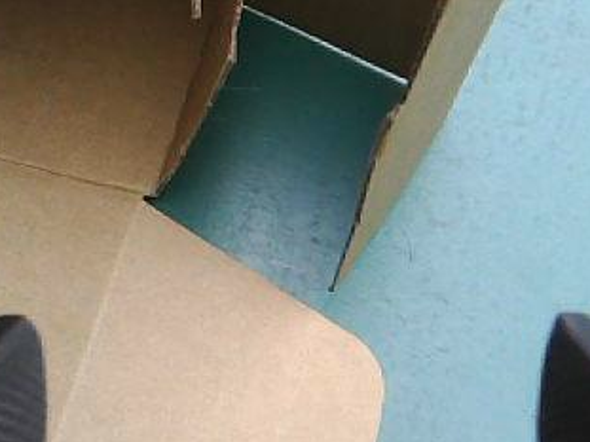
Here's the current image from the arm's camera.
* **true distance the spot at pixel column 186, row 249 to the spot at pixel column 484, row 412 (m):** 0.114
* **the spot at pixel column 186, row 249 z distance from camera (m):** 0.329
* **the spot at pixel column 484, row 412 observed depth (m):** 0.321
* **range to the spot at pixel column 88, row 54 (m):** 0.355
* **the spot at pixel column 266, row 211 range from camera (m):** 0.340
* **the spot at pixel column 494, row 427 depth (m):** 0.319
